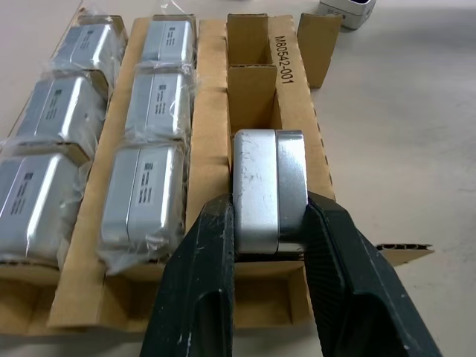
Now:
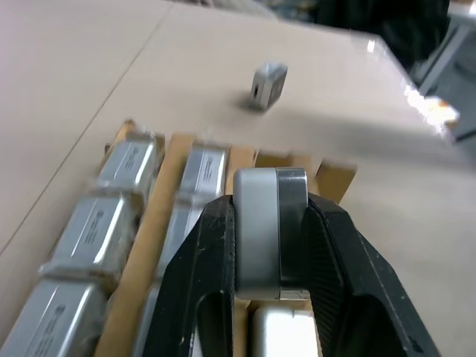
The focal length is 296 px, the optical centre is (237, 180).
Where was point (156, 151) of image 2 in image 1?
[114, 30]
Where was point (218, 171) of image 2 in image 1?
[182, 38]
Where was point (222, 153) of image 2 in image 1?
[186, 21]
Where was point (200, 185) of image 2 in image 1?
[163, 52]
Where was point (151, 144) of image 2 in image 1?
[107, 24]
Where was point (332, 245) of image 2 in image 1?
on the gripper
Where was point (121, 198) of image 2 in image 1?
[79, 76]
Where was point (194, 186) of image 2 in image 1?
[156, 53]
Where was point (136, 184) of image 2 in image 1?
[94, 61]
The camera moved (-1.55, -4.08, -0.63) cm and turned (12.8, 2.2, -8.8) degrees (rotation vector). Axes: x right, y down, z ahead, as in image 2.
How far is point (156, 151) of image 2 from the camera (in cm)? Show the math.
In image 1: (114, 30)
Lens distortion: small
Corrected for the turn = (114, 30) rotated by (-12.8, -2.2, 8.8) degrees = (130, 88)
Disparity in y = 88 − 151 = -63 px
Pixels from centre = 88 − 180 = -92 px
Depth = (focal length × move down − pixels from centre × move ahead) / disparity = (296 × (-4.08) − (-92) × (-0.63)) / (-63) = (-1207.68 − 57.96) / (-63) = -1265.64 / (-63) = 20.1 cm
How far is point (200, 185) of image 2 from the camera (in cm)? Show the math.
In image 1: (163, 52)
Lens distortion: small
Corrected for the turn = (163, 52) rotated by (-12.8, -2.2, 8.8) degrees = (171, 114)
Disparity in y = 114 − 185 = -71 px
Pixels from centre = 114 − 180 = -66 px
Depth = (focal length × move down − pixels from centre × move ahead) / disparity = (296 × (-4.08) − (-66) × (-0.63)) / (-71) = (-1207.68 − 41.58) / (-71) = -1249.26 / (-71) = 17.6 cm
